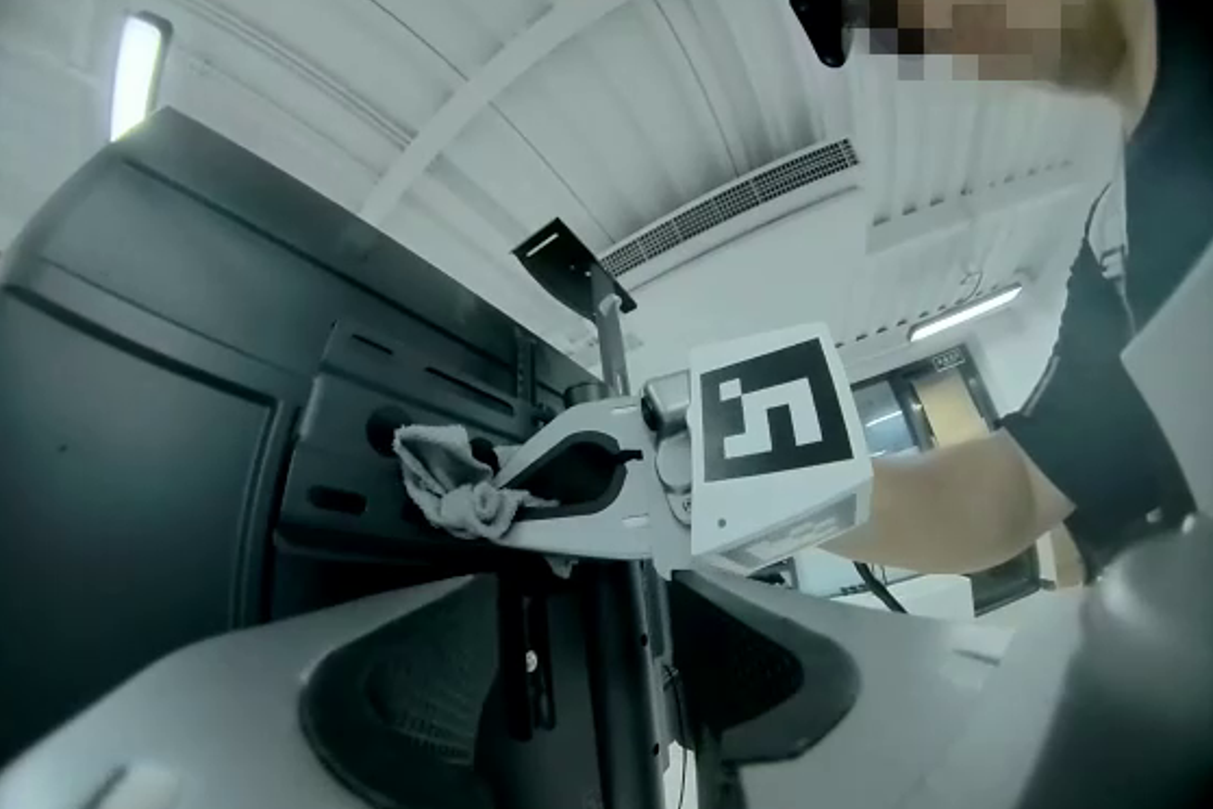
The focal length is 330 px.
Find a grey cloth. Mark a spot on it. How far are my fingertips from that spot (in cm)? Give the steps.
Where the fingertips would meet: at (608, 568), depth ≈ 11.0 cm
Grey cloth: at (448, 483), depth ≈ 17.3 cm
Forward = object depth − fingertip depth = 17.3 − 11.0 = 6.3 cm
Right of the fingertips ≈ -8.4 cm
Down from the fingertips ≈ -1.7 cm
Straight-line distance = √(forward² + right² + down²) = √(6.3² + (-8.4)² + (-1.7)²) = 10.6 cm
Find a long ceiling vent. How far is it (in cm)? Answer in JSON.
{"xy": [801, 170], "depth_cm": 106.4}
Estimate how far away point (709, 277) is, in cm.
162.2
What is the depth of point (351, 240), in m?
0.283
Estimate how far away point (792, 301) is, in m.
2.293
